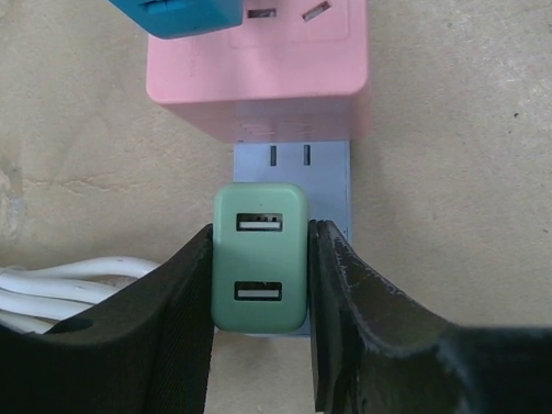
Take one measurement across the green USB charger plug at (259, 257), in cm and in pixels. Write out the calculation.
True span ≈ 3.9 cm
Endpoints: (259, 333), (260, 184)
Span in the image = sqrt((260 - 259)^2 + (333 - 184)^2) = 149 px
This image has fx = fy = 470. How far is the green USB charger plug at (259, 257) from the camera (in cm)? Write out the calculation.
Distance from the camera = focal length * true span / span in the image = 470 * 3.9 / 149 = 12.3 cm
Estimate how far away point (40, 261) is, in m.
0.220
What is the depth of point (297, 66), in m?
0.119
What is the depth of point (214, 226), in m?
0.128
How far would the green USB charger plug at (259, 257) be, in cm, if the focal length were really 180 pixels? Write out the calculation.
Distance from the camera = focal length * true span / span in the image = 180 * 3.9 / 149 = 4.7 cm
